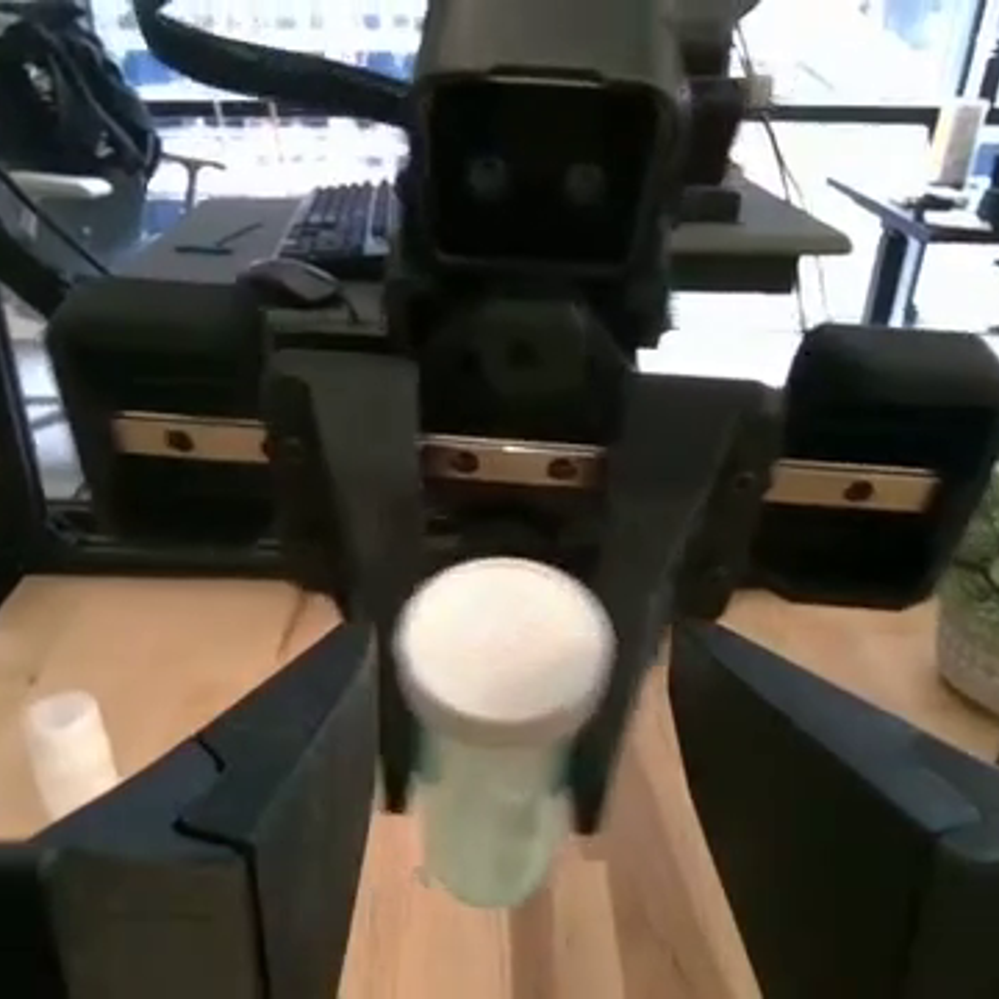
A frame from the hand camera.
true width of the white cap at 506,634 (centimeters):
2.8
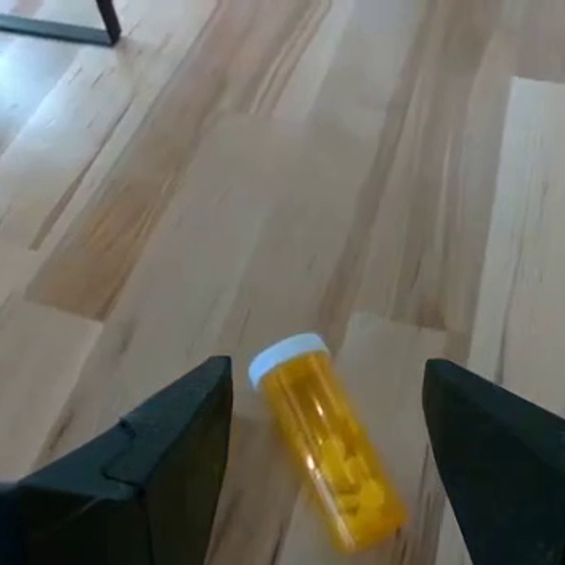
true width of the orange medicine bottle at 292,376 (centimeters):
2.2
